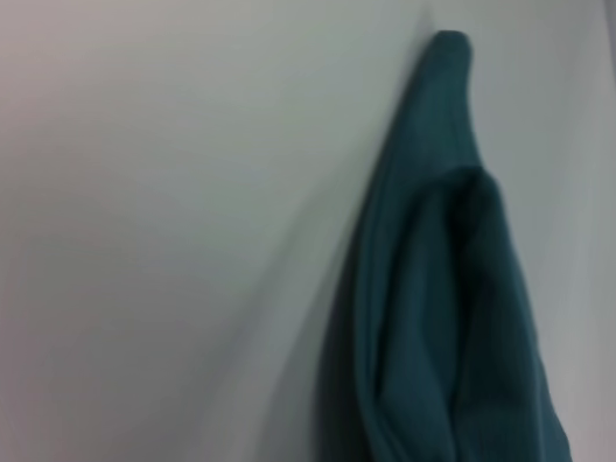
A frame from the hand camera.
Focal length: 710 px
From where this photo was taken, how far away is pixel x=546, y=44?
0.535 m
Depth of pixel x=494, y=54 from the viewer?
0.401 m
Next: pixel x=259, y=61 or pixel x=338, y=376, which is closer to the camera?
pixel x=259, y=61
Need depth of pixel x=93, y=399 from the camera.
0.130 m
camera to pixel x=445, y=120 longer than camera to pixel x=163, y=184?
yes
Estimate how far pixel x=93, y=399 lies from pixel x=338, y=376 in the physical scene.
0.100 m
